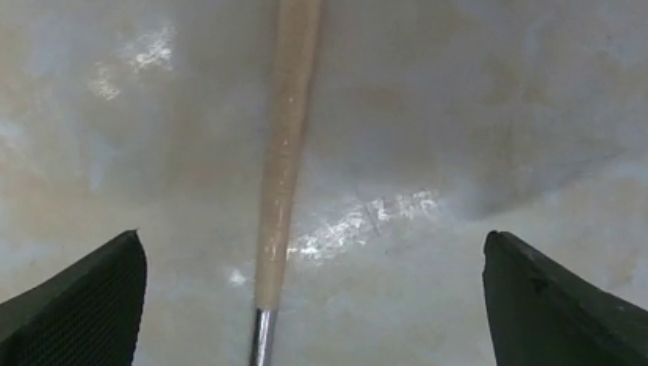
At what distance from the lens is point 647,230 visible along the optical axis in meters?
0.160

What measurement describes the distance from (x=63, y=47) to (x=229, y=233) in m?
0.057

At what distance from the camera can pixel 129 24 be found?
141 mm

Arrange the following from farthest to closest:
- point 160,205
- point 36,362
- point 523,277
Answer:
point 160,205 > point 523,277 > point 36,362

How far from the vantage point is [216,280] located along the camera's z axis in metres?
0.171

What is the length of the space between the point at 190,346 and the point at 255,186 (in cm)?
5.3

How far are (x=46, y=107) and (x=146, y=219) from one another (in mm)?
35

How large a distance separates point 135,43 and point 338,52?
0.143 ft

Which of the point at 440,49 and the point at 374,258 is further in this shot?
the point at 374,258

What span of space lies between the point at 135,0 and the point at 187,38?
13 mm

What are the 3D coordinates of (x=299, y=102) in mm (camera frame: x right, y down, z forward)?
(-5, -18, 148)

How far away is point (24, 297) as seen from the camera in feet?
0.347

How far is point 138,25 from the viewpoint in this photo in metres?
0.141

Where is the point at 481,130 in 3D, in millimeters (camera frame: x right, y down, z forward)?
(35, -12, 150)

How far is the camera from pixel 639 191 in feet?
0.509

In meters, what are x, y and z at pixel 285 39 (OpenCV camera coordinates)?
(-0.008, -0.030, 0.142)

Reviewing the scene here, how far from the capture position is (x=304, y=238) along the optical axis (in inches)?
6.49

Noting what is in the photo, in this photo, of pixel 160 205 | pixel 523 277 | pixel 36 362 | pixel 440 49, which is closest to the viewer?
pixel 36 362

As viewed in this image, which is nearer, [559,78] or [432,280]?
[559,78]

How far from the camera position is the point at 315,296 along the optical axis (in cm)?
17.2

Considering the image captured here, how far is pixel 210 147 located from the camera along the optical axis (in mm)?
154

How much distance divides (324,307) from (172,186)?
0.162ft

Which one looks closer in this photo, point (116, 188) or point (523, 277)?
point (523, 277)
